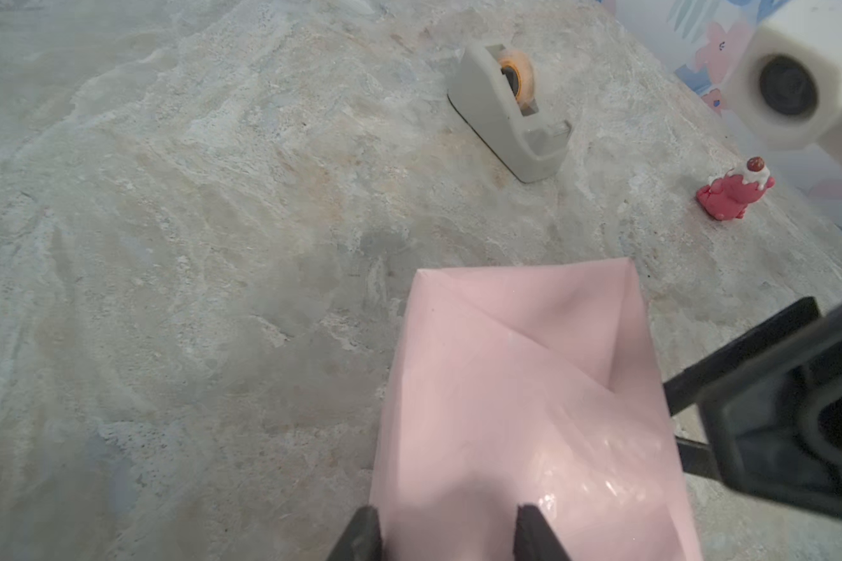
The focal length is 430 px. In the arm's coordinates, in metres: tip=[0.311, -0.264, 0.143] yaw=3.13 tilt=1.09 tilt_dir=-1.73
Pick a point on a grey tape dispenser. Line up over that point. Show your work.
Grey tape dispenser: at (505, 107)
Going straight down, the gripper lands at: (447, 530)
Gap right in the picture ≈ 0.077 m
Gap up in the picture ≈ 0.303 m
Picture right, in the arm's axes = (cos(yaw), sin(yaw)) = (cos(3.13), sin(3.13)) = (-1.000, 0.012)
Picture up, in the arm's axes = (-sin(yaw), cos(yaw)) = (-0.012, -1.000)
Move = gap right · picture right + gap up · picture up = 0.077 · (-1.000, 0.012) + 0.303 · (-0.012, -1.000) = (-0.081, -0.302) m
Target = tip + move = (0.311, -0.264) + (-0.081, -0.302) = (0.230, -0.566) m
Length of the move = √((-0.081)² + (-0.302)²) = 0.313 m
Lined up before the move (within 0.02 m)? 0.313 ≥ 0.02, so no
